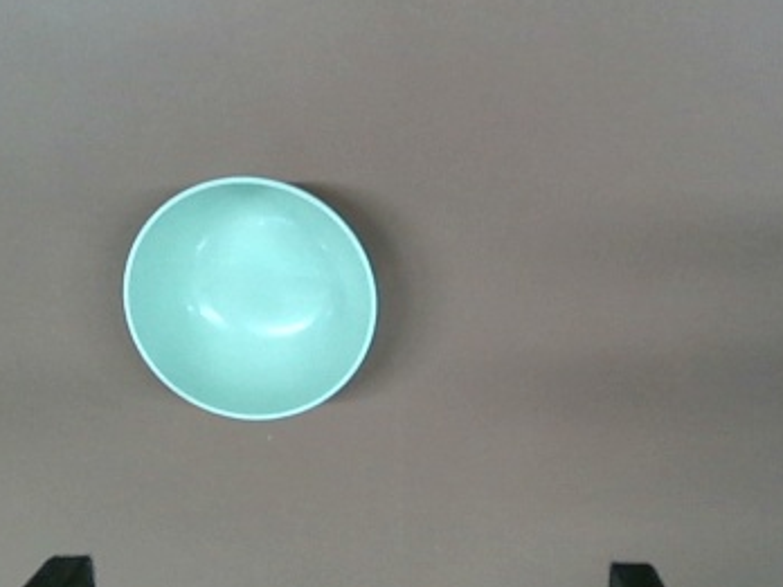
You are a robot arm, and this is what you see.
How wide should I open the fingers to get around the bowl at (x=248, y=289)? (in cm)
13.7 cm.

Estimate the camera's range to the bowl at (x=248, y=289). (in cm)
51.3 cm.

